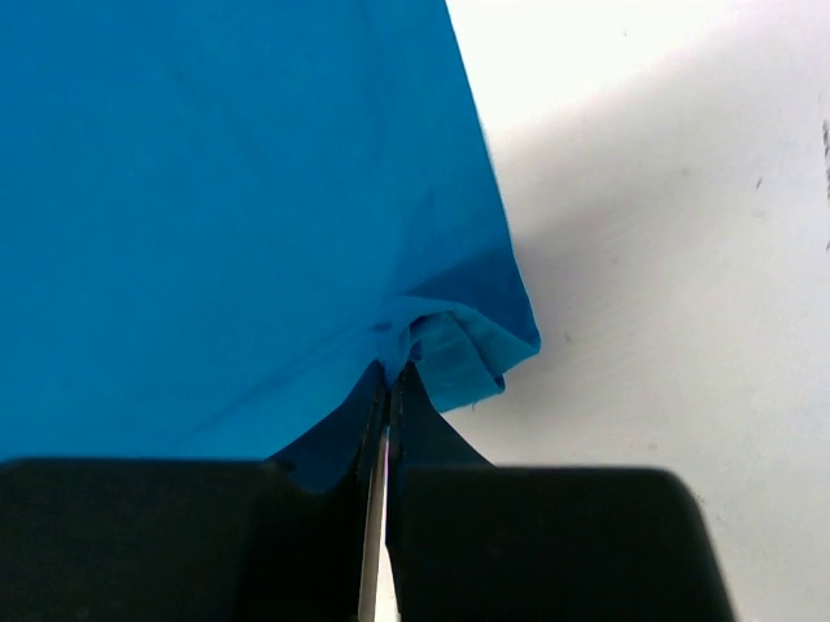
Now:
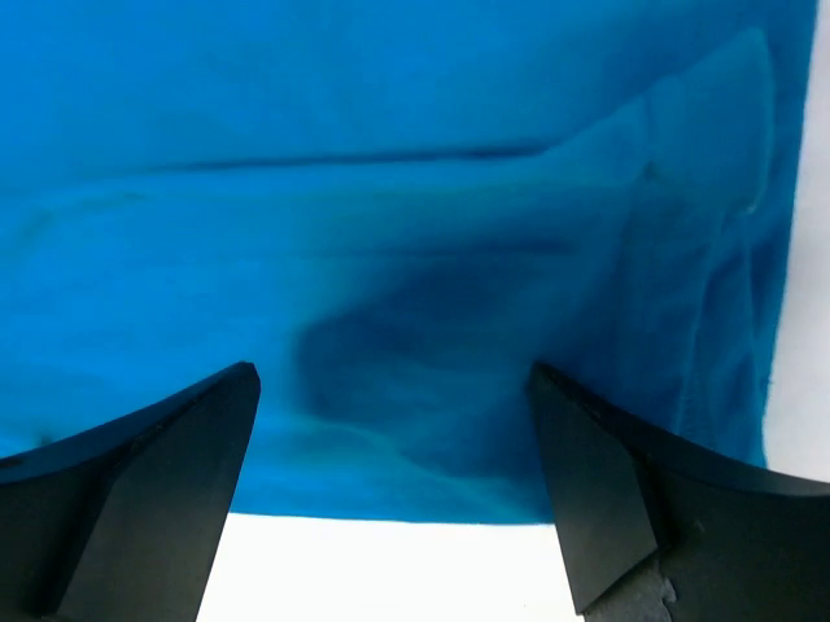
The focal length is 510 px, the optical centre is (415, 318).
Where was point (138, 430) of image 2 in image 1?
on the gripper
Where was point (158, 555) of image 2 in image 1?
on the gripper
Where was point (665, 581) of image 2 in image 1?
on the gripper
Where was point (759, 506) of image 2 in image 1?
on the gripper
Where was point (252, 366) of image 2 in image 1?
on the gripper
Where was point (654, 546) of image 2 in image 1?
on the gripper
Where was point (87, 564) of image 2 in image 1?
on the gripper
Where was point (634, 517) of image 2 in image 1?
on the gripper
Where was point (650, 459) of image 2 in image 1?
on the gripper
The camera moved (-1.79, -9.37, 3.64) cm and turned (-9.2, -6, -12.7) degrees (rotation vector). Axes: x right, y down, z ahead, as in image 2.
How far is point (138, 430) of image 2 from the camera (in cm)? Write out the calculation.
Match in image 1: it moves with the camera, so can't triangulate
Depth by eye ≈ 9.1 cm
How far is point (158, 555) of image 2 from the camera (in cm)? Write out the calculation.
Match in image 1: it moves with the camera, so can't triangulate
Depth by eye ≈ 9.2 cm
